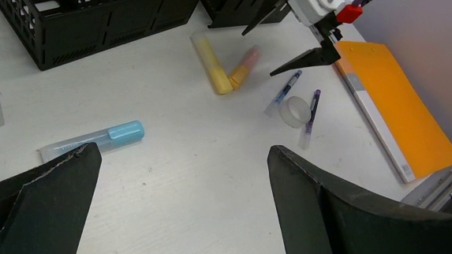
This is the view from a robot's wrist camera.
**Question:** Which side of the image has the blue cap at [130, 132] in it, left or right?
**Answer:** left

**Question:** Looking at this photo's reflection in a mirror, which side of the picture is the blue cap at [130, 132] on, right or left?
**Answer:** right

